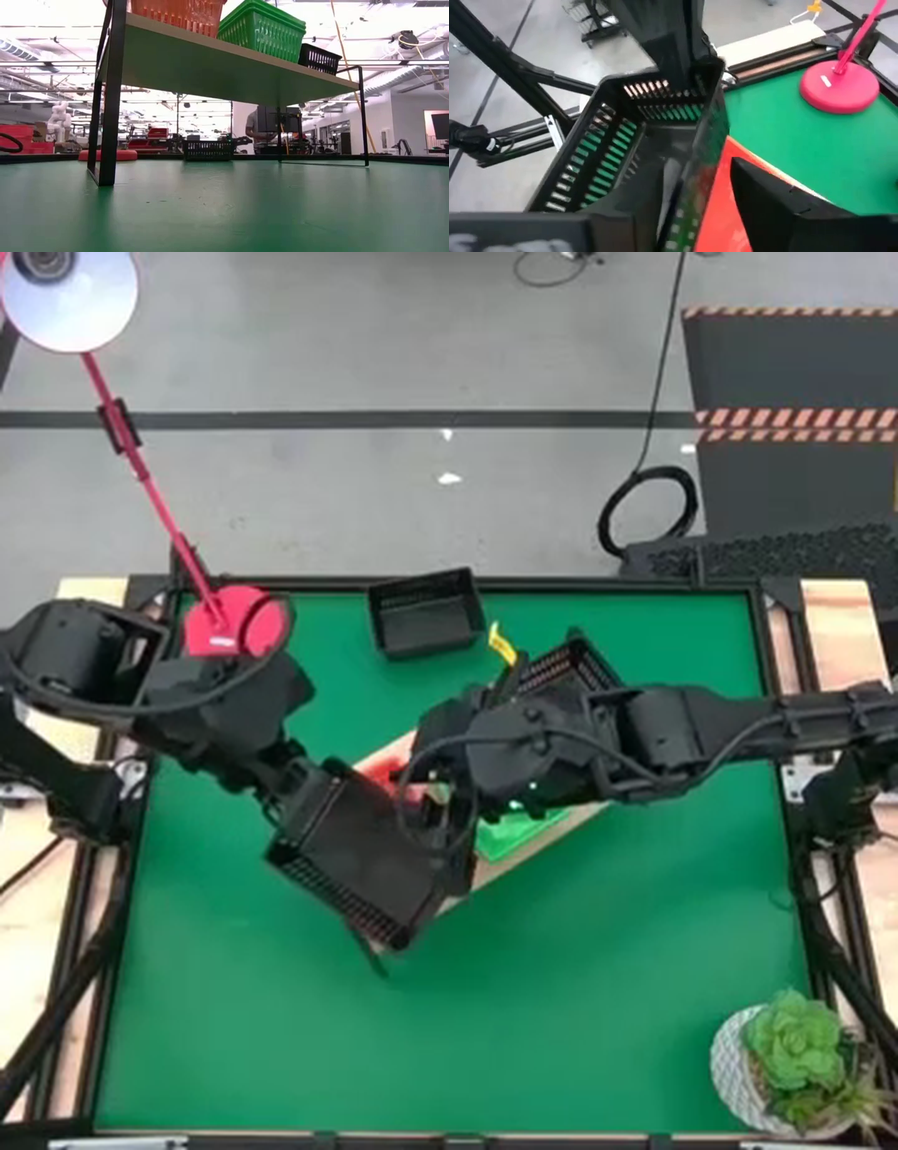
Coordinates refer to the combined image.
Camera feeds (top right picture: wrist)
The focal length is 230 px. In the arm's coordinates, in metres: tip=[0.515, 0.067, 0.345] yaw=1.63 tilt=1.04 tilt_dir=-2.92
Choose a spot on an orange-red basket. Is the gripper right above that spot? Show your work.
Orange-red basket: pixel (721, 210)
Where the gripper would land: (696, 166)
Offset right in the picture ≈ -0.004 m
Offset up in the picture ≈ 0.037 m (as if seen from straight overhead; perspective puts the point's pixel below the landing spot)
Picture right, in the arm's axes = (cos(yaw), sin(yaw)) = (cos(1.63), sin(1.63)) = (-0.059, 0.998)
Picture up, in the arm's axes = (-sin(yaw), cos(yaw)) = (-0.998, -0.059)
Move = offset right × picture right + offset up × picture up = -0.004 × (-0.059, 0.998) + 0.037 × (-0.998, -0.059) = (-0.037, -0.006) m
Goal = tip + move = (0.515, 0.067) + (-0.037, -0.006) = (0.478, 0.061) m
Length of the move = √((-0.037)² + (-0.006)²) = 0.037 m
Lined up (within 0.02 m)? 0.037 ≥ 0.02, so no
